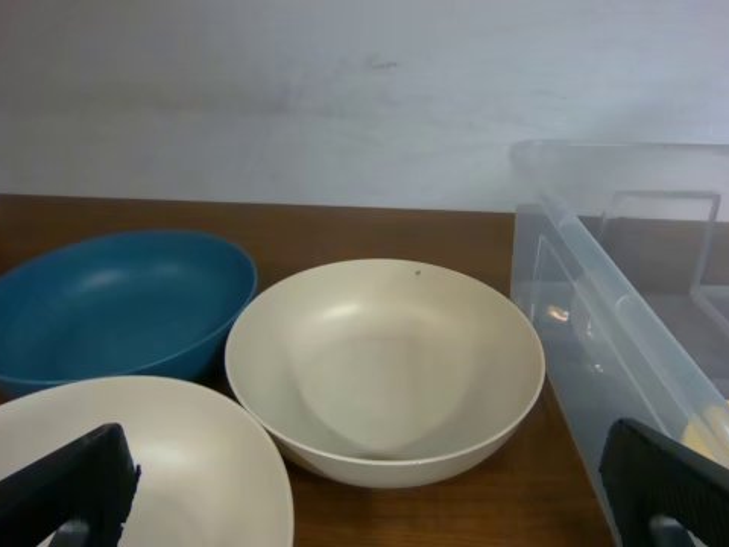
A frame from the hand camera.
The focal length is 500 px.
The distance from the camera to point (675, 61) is 52 cm.
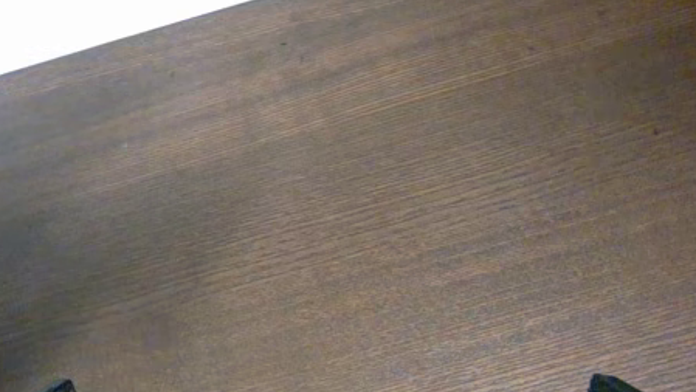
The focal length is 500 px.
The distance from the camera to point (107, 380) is 31 cm.
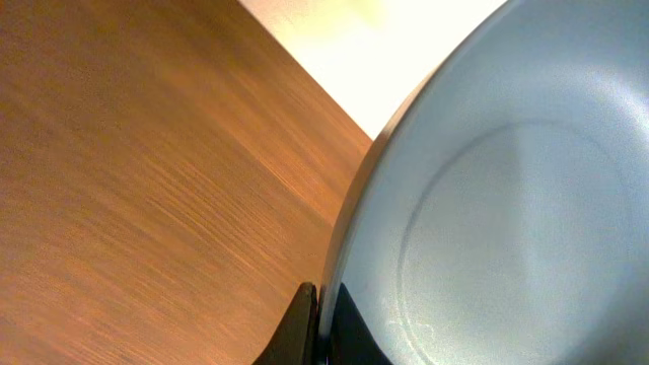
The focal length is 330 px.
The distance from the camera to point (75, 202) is 27 cm.
